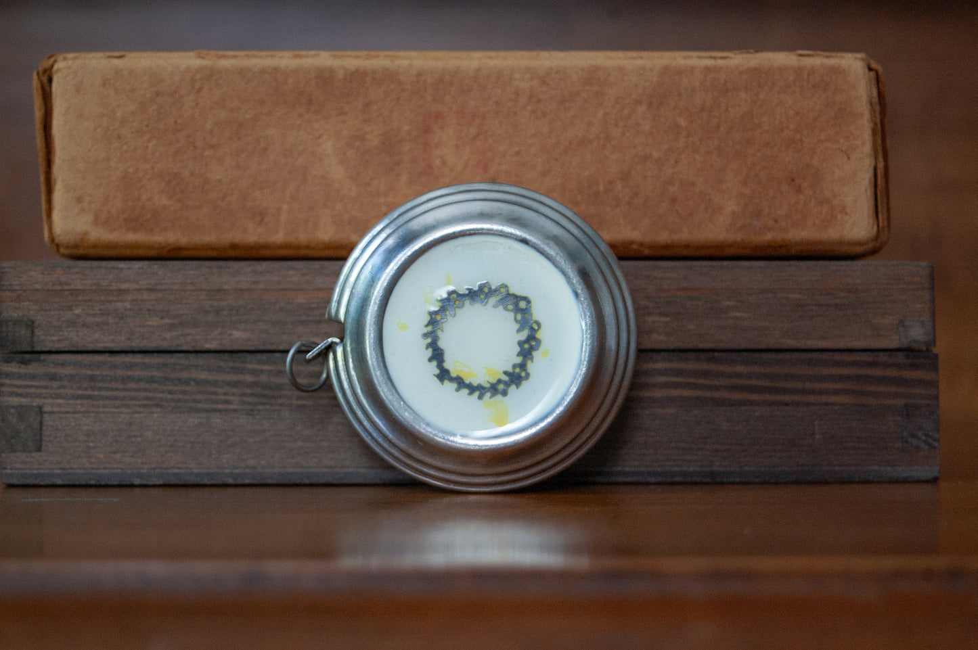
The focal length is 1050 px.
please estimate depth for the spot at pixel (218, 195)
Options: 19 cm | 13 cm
19 cm
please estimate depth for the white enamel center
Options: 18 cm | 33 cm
18 cm
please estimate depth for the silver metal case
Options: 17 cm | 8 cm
17 cm
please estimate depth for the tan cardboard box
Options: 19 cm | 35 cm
19 cm
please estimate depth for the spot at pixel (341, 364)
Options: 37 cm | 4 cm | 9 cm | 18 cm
18 cm
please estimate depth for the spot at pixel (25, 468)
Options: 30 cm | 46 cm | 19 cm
19 cm
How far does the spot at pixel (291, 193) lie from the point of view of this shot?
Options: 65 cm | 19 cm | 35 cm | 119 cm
19 cm
